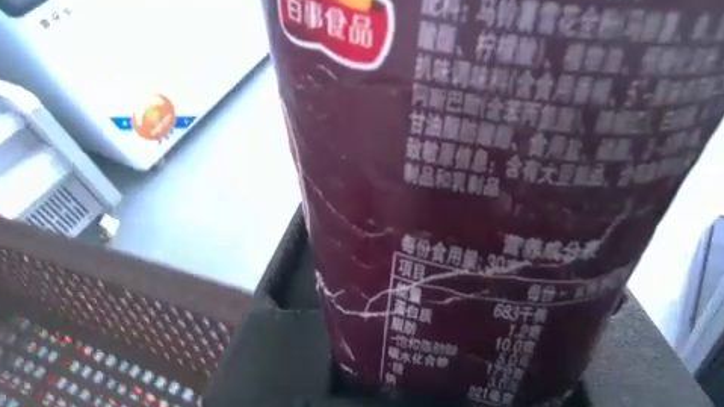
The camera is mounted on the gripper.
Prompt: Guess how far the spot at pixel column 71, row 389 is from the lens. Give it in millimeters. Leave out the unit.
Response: 335

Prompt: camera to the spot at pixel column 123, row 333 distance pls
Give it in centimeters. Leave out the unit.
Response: 32.4

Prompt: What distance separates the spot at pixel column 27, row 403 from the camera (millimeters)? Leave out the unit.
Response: 335

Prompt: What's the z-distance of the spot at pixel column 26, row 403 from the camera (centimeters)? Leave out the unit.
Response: 33.5

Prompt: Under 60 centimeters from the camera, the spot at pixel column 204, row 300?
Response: Yes

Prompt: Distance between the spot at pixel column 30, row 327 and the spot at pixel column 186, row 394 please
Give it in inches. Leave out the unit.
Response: 5.9

